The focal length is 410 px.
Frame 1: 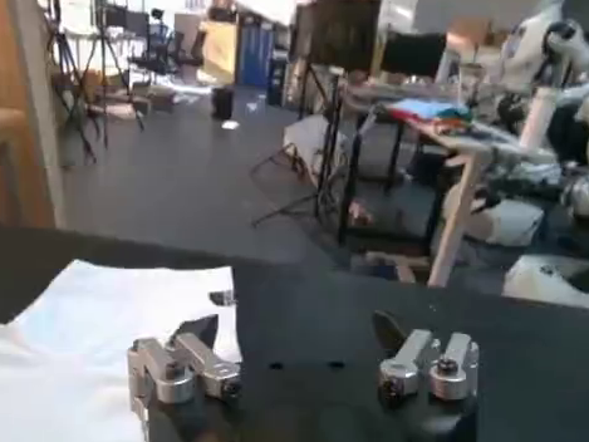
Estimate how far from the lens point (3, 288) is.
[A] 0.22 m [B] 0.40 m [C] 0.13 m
B
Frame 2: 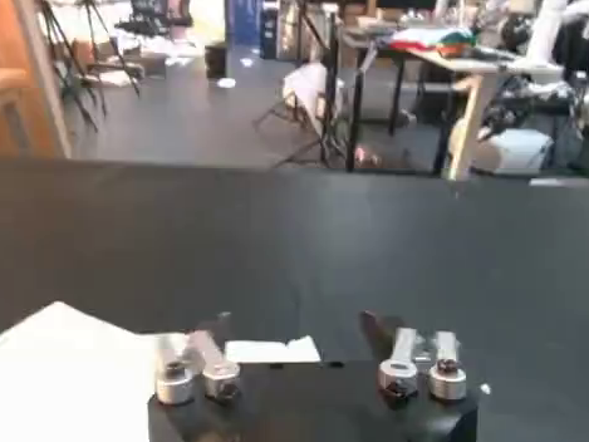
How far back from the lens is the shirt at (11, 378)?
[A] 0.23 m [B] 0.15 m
A
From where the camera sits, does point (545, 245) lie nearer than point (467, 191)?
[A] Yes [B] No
A
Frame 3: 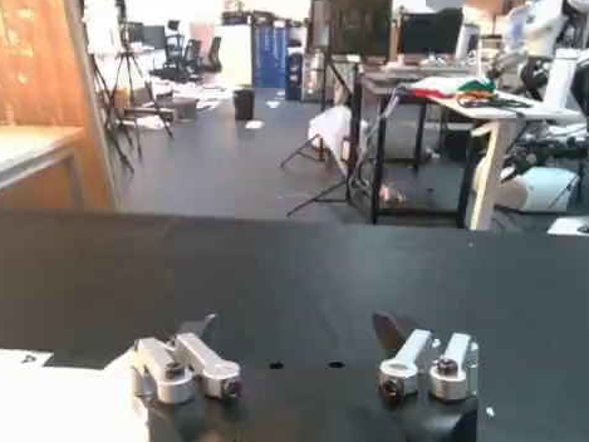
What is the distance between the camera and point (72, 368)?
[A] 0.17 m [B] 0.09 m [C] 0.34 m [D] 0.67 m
C
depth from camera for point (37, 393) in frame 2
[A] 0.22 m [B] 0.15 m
A
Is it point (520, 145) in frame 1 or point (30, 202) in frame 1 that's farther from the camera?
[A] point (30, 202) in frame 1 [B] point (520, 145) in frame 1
B
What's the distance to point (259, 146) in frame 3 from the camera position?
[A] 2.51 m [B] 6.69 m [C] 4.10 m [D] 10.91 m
C
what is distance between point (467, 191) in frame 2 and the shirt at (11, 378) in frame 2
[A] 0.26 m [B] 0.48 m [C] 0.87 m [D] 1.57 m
B
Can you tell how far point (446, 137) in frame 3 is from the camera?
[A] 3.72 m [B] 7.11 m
A
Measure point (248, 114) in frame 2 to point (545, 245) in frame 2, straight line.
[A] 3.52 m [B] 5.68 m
A
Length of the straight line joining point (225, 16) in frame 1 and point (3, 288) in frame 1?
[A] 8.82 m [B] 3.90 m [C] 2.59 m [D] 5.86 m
D
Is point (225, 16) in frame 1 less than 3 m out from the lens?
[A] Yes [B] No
B
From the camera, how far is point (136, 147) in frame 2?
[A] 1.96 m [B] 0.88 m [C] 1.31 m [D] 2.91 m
D
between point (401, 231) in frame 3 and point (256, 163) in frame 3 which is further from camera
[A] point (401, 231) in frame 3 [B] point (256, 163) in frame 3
B
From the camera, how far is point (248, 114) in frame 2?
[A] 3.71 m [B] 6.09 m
A
